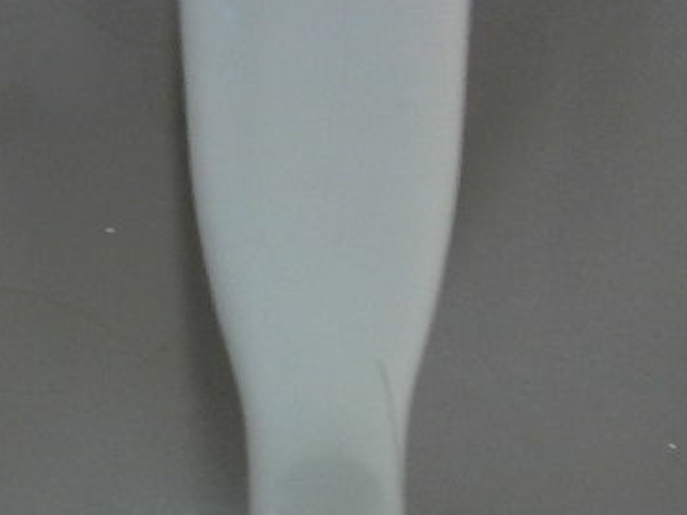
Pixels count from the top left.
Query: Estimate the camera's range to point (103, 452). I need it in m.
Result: about 0.248 m
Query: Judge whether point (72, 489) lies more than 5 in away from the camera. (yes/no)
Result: yes
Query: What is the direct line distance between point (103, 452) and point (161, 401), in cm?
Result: about 2.4 cm
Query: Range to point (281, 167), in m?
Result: about 0.153 m
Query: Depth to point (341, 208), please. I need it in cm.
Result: about 15.4 cm
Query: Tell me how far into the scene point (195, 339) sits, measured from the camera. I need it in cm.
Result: about 24.3 cm
